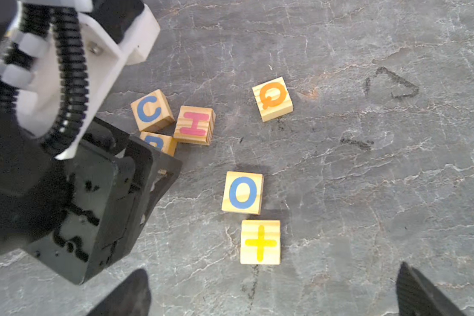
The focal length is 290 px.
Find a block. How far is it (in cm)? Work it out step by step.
Position in the image: (259, 230)
Edge pixels: (240, 241), (279, 242)
Span in pixels = sqrt((279 - 240)^2 + (242 - 241)^2) = 39 px
Physical span ≈ 3.0 cm
Distance = focal length * physical span / span in pixels = 290 * 3.0 / 39 = 22.3 cm
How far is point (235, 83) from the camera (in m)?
0.284
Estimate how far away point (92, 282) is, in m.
0.230
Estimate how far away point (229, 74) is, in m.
0.288
